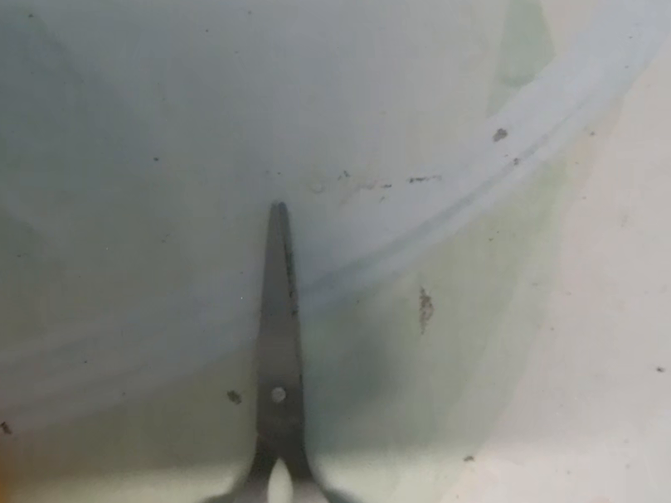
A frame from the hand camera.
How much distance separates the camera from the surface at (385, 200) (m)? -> 0.127
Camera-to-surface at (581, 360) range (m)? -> 0.130
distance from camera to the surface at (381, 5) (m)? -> 0.125
